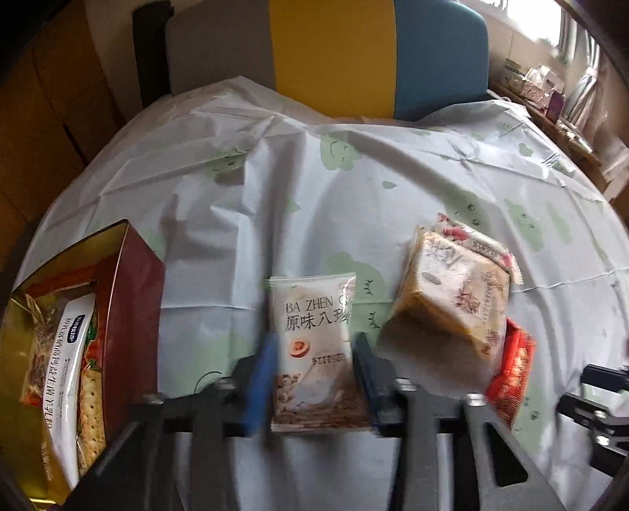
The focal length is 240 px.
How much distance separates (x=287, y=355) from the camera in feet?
0.368

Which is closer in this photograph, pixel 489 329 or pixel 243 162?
pixel 489 329

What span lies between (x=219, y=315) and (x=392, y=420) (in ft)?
0.365

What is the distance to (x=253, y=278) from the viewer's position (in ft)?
0.489

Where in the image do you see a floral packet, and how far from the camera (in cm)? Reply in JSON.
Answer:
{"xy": [484, 244], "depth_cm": 14.5}

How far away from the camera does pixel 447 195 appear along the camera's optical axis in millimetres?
184

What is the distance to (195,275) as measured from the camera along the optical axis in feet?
0.494

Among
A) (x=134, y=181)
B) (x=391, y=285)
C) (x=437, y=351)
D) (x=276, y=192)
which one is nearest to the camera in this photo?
(x=437, y=351)

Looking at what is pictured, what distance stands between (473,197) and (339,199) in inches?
5.10

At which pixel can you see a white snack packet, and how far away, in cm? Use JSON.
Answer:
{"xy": [315, 326], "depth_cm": 11.7}

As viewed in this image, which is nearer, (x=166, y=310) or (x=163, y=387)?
(x=163, y=387)

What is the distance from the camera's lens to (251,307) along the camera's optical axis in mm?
140

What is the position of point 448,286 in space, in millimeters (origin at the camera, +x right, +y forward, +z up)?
(73, 115, -7)

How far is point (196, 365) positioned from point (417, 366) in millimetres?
125

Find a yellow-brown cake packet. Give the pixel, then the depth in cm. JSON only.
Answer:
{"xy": [452, 291], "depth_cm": 11.3}

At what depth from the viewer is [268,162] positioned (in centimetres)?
19.1

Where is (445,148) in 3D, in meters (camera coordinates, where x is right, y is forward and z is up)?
(0.159, 0.228, 0.150)

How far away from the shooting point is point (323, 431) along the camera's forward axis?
0.097 metres

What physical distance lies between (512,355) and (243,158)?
259mm

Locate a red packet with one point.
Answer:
[511,366]

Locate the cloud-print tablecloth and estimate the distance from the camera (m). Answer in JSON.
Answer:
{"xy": [354, 197], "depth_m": 0.181}

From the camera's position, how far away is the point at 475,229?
0.548ft
